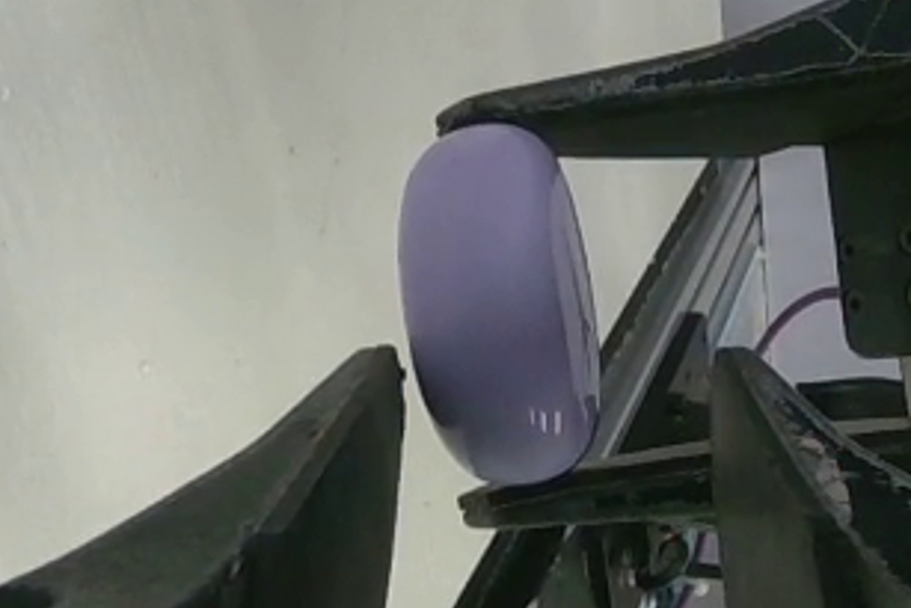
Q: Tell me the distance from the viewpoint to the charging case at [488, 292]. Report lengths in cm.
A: ~13.9 cm.
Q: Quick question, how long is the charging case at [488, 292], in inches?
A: ~1.8 in.
